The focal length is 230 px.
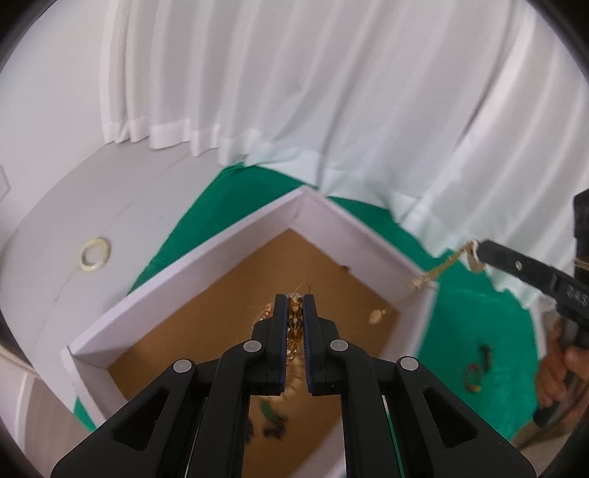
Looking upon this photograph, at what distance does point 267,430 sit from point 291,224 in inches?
14.99

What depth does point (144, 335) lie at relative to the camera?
0.868 feet

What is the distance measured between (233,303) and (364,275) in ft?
0.81

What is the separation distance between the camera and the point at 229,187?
0.53 meters

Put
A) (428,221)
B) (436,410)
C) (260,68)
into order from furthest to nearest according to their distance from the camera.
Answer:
(428,221) > (260,68) > (436,410)

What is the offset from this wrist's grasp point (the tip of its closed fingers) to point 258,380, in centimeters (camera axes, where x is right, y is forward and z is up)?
(-1.0, -6.7, -0.9)

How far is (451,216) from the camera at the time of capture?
0.48m

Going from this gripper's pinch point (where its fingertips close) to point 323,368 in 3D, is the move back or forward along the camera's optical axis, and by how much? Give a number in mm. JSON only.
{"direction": "back", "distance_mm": 62}

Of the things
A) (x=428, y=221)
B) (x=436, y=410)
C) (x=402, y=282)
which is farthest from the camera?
(x=428, y=221)

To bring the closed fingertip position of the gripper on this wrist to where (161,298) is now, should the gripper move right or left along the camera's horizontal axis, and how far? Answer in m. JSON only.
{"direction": "left", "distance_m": 0.170}

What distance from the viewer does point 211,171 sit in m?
0.57

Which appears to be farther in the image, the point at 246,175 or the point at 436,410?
the point at 246,175

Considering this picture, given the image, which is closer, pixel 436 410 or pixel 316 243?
pixel 436 410

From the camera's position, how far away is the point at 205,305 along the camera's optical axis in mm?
328

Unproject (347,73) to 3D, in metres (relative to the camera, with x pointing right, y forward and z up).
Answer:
(0.122, 0.384, 0.373)

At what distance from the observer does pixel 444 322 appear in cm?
41.2

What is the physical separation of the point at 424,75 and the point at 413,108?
90 mm

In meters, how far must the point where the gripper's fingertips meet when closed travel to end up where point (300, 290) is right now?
0.26

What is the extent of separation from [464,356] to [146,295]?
0.62 metres

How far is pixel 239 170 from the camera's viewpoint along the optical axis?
0.58 m

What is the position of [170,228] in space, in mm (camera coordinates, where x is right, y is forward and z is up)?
(-251, 420, 31)

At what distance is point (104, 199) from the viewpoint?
0.42 meters

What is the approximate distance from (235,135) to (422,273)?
1.789 feet

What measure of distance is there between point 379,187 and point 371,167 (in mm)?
63

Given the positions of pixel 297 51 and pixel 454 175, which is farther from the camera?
pixel 454 175

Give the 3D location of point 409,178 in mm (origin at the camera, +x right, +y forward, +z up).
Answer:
(304, 516, 169)

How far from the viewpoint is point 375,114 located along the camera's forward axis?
0.42 m
